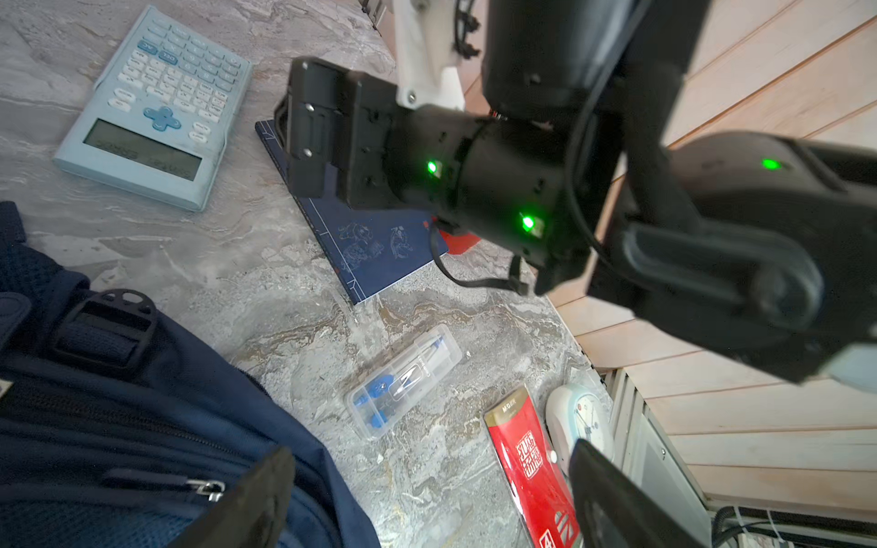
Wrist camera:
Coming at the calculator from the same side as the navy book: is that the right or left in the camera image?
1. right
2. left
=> 1. right
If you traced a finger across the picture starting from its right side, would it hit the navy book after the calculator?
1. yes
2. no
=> 2. no
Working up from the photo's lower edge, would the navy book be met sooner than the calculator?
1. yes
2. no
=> 1. yes
